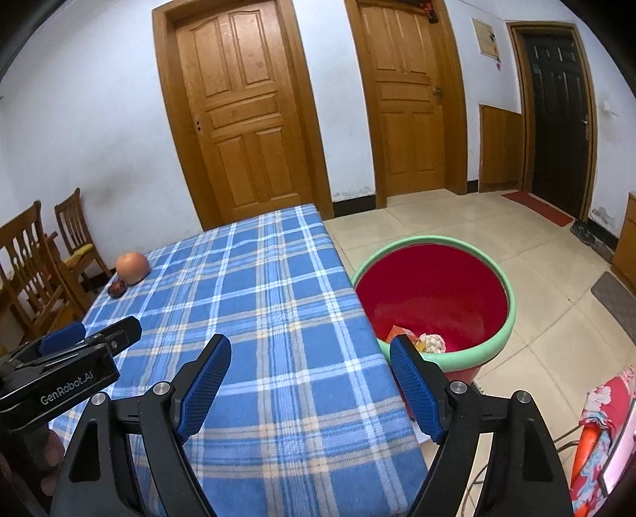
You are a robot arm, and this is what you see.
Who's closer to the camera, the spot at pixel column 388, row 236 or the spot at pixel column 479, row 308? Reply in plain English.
The spot at pixel column 479, row 308 is closer to the camera.

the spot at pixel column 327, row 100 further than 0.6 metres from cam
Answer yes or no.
yes

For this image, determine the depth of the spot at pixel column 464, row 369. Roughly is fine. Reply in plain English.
About 0.2 metres from the camera.

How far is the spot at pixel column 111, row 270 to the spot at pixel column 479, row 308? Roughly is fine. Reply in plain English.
Somewhere around 2.4 metres.

